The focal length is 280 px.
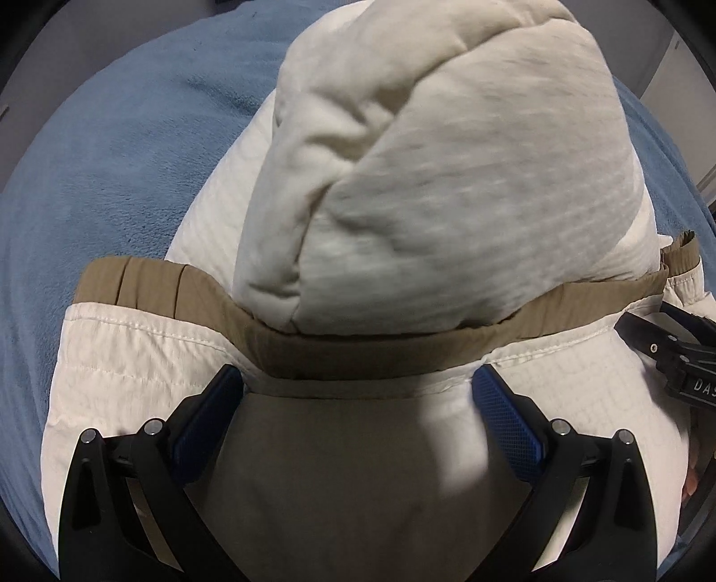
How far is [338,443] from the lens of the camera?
0.307ft

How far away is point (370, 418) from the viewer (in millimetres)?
101

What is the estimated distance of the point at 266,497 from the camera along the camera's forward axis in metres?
0.077

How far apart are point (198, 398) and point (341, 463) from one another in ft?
0.184

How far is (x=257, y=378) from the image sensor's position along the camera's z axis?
108 mm

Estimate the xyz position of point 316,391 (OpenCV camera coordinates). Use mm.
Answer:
(-17, 39, 106)

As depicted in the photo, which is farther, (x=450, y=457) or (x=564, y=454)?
(x=450, y=457)

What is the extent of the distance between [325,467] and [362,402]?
3.1 centimetres

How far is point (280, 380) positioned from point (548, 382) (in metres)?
0.120

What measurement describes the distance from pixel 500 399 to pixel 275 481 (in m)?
0.086

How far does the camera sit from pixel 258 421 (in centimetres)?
9.8

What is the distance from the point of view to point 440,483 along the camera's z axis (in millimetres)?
83

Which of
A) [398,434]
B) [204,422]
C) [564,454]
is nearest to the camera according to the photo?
[564,454]

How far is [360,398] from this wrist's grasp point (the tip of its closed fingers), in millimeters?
25

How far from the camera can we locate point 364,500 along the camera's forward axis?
0.262 feet

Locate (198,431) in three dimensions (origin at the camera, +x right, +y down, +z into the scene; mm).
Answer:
(-50, 43, 69)

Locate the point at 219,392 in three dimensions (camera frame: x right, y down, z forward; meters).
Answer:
(-0.051, 0.036, 0.088)

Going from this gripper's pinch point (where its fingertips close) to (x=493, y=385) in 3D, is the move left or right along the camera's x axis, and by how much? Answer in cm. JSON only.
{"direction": "right", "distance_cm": 4.9}

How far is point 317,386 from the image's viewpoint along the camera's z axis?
0.106m

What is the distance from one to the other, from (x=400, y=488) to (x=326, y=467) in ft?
0.093

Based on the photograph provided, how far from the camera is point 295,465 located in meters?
0.087

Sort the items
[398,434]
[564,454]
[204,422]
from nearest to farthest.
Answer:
[564,454], [204,422], [398,434]

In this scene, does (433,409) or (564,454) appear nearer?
(564,454)

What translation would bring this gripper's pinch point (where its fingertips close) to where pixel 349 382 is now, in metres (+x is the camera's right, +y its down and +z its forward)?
(-0.003, 0.000, -0.024)

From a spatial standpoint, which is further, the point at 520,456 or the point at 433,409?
the point at 433,409
